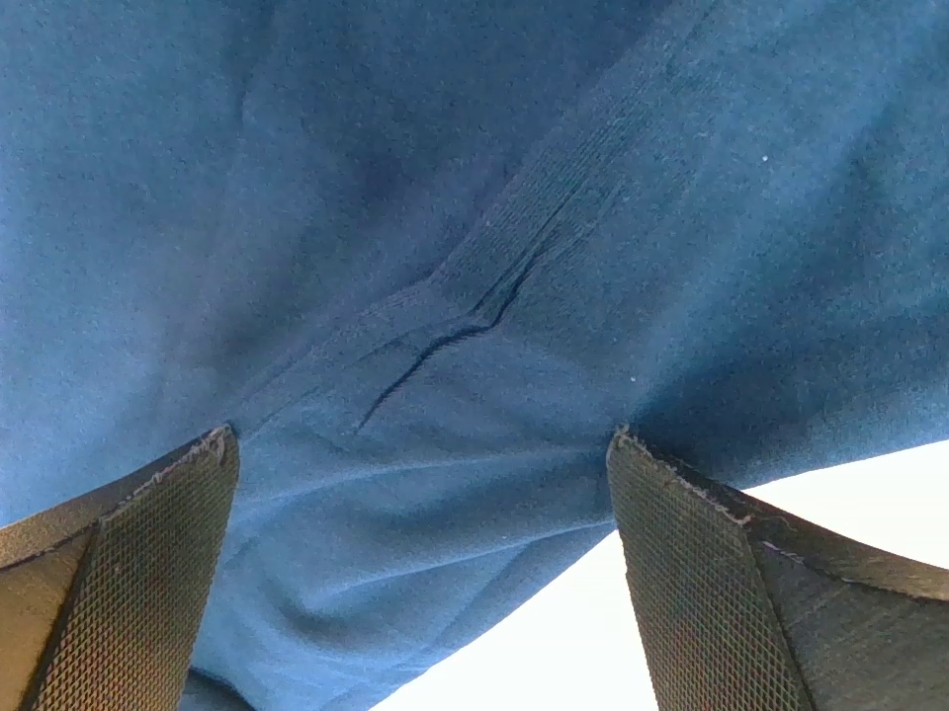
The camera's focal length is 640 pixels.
For the fingers to line up with the navy cloth at pixel column 430, row 235, the hand should shift 0.002 m right.
Ignoring sideways offset, the navy cloth at pixel column 430, row 235 is ahead of the fingertips along the approach axis by 0.021 m.
